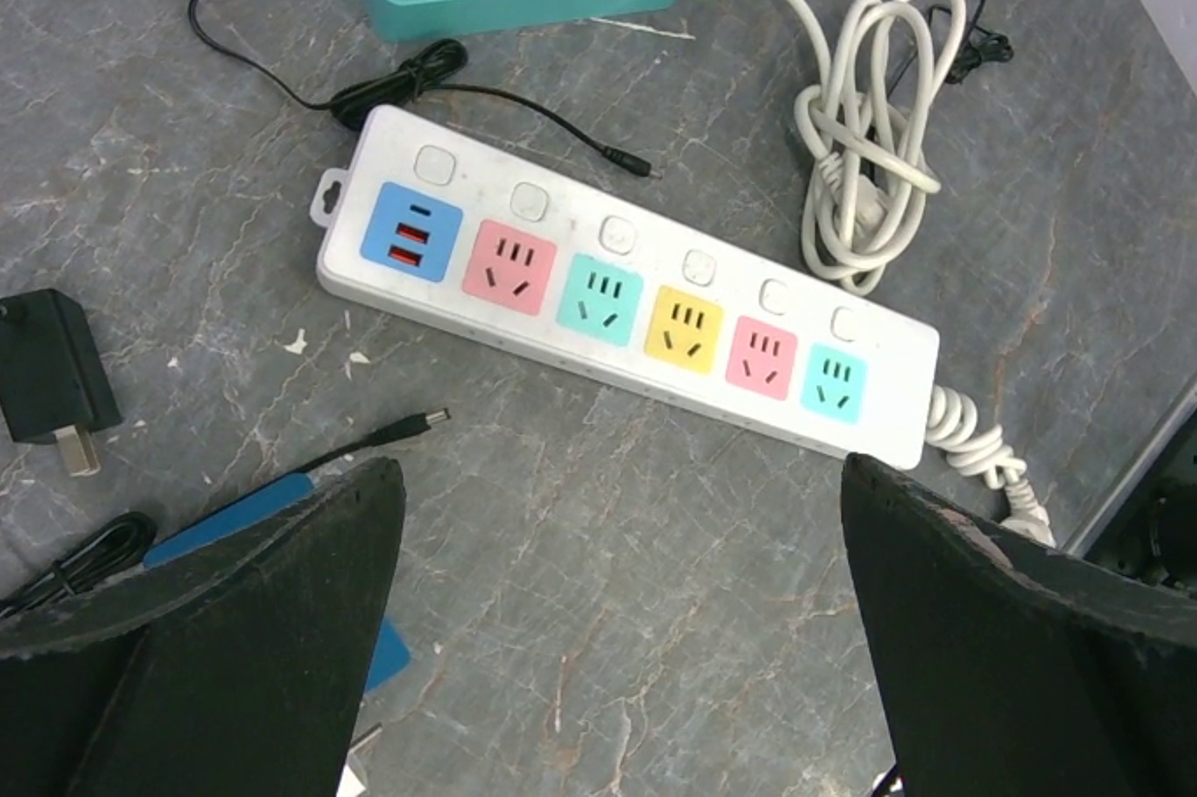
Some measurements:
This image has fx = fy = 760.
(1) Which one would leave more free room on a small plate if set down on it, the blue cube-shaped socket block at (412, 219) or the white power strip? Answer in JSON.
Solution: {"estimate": "the blue cube-shaped socket block"}
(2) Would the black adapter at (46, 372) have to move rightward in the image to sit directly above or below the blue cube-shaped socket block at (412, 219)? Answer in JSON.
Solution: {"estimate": "yes"}
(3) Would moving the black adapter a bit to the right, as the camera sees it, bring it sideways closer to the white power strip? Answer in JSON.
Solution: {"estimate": "yes"}
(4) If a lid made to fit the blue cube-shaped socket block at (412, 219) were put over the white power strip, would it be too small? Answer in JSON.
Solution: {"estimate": "yes"}
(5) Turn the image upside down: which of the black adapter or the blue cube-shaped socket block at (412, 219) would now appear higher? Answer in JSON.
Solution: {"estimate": "the black adapter"}
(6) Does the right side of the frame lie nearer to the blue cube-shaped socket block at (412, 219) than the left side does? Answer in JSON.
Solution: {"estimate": "no"}
